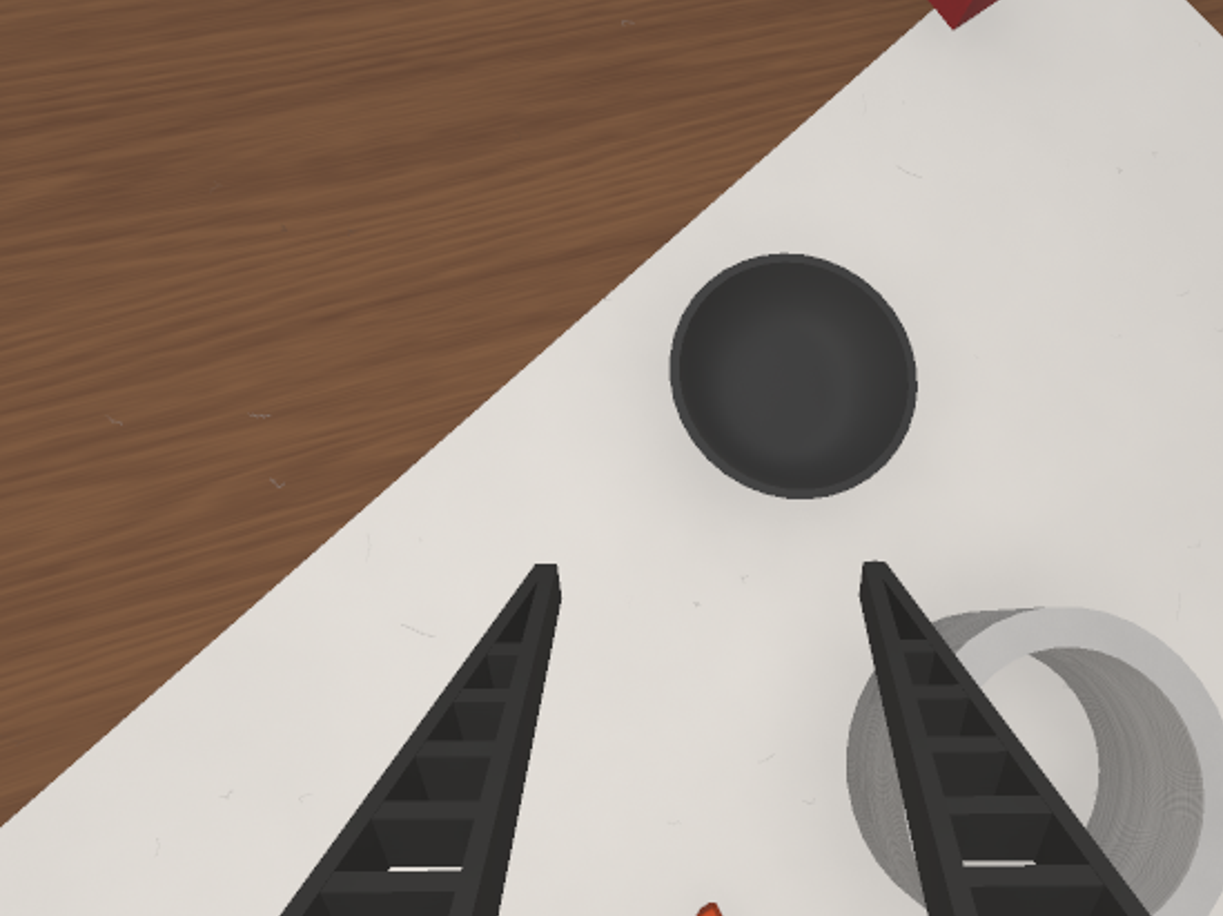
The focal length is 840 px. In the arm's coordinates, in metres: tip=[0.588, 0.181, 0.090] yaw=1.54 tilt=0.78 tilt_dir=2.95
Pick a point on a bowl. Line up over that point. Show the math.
Bowl: at (794, 375)
Spot straight below the gripper: (658, 601)
Gap right in the picture ≈ 0.045 m
Gap up in the picture ≈ 0.074 m
Picture right, in the arm's axes = (cos(yaw), sin(yaw)) = (cos(1.54), sin(1.54)) = (0.031, 1.000)
Picture up, in the arm's axes = (-sin(yaw), cos(yaw)) = (-1.000, 0.031)
Move = gap right × picture right + gap up × picture up = 0.045 × (0.031, 1.000) + 0.074 × (-1.000, 0.031) = (-0.073, 0.047) m
Target = tip + move = (0.588, 0.181) + (-0.073, 0.047) = (0.515, 0.228) m
Distance to move = √((-0.073)² + 0.047²) = 0.087 m
Lined up before the move (within 0.02 m)? 0.087 ≥ 0.02, so no
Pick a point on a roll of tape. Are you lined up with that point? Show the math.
Roll of tape: at (1139, 745)
Spot straight below the gripper: (658, 601)
Gap right in the picture ≈ 0.146 m
Gap up in the picture ≈ -0.045 m
Picture right, in the arm's axes = (cos(yaw), sin(yaw)) = (cos(1.54), sin(1.54)) = (0.031, 1.000)
Picture up, in the arm's axes = (-sin(yaw), cos(yaw)) = (-1.000, 0.031)
Move = gap right × picture right + gap up × picture up = 0.146 × (0.031, 1.000) + (-0.045) × (-1.000, 0.031) = (0.050, 0.145) m
Target = tip + move = (0.588, 0.181) + (0.050, 0.145) = (0.638, 0.326) m
Distance to move = √(0.050² + 0.145²) = 0.153 m
Lined up (within 0.02 m)? 0.153 ≥ 0.02, so no
